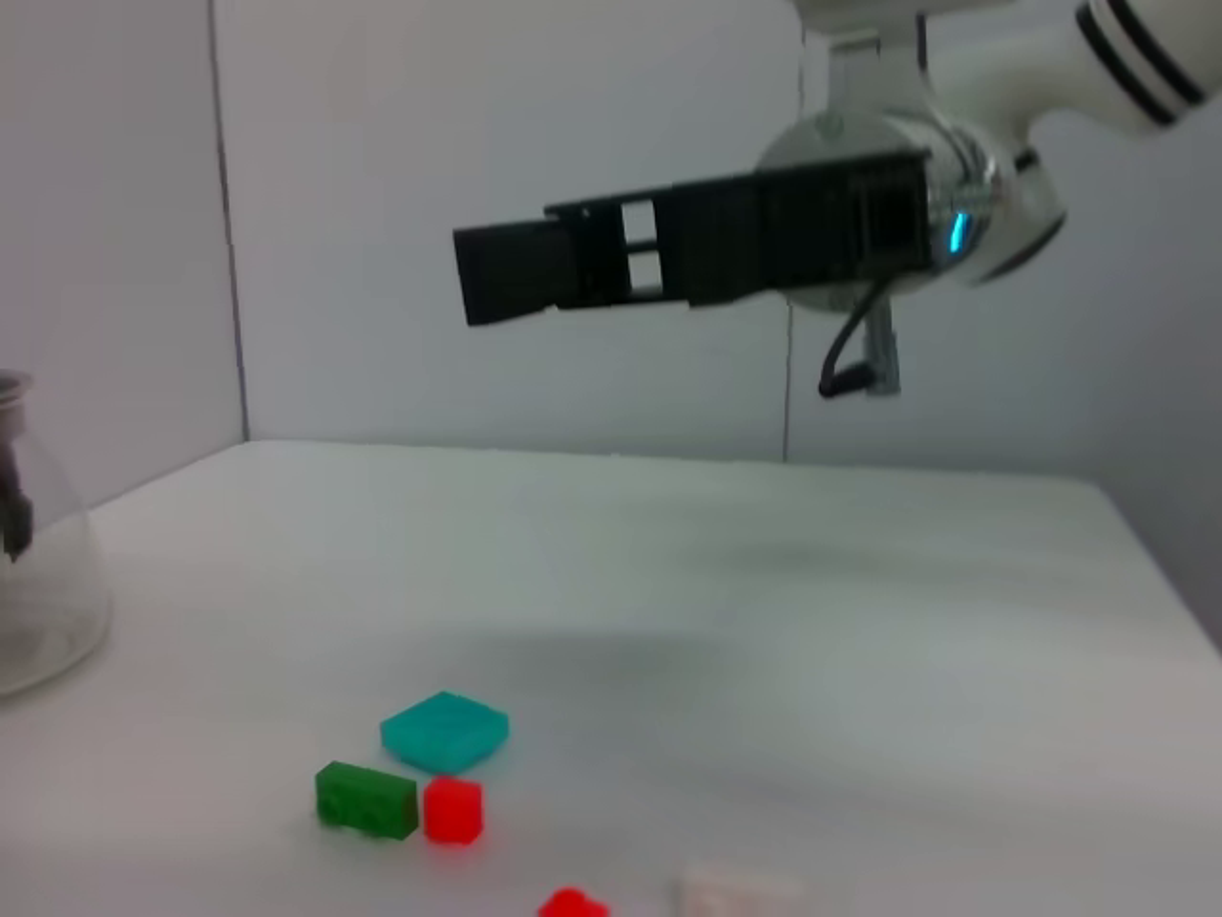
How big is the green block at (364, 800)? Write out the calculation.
True size ≈ 3.3 cm
Endpoints: (315, 788), (417, 813)
Size in pixels = √((417 − 315)² + (813 − 788)²) = 105 px
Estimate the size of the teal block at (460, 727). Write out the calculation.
True size ≈ 3.5 cm
Endpoints: (400, 758), (494, 711)
Size in pixels = √((494 − 400)² + (758 − 711)²) = 105 px
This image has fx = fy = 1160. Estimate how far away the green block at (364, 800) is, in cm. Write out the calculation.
Depth = focal length × true size ÷ size in pixels = 1160 × 3.3 ÷ 105 = 36.5 cm
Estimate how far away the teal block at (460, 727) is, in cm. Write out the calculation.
Depth = focal length × true size ÷ size in pixels = 1160 × 3.5 ÷ 105 = 38.7 cm
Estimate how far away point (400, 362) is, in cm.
83.2
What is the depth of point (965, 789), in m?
0.380
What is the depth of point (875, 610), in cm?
52.9
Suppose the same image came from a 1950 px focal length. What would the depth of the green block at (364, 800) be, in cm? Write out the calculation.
Depth = focal length × true size ÷ size in pixels = 1950 × 3.3 ÷ 105 = 61.3 cm
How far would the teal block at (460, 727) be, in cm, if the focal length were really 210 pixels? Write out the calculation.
Depth = focal length × true size ÷ size in pixels = 210 × 3.5 ÷ 105 = 7.0 cm
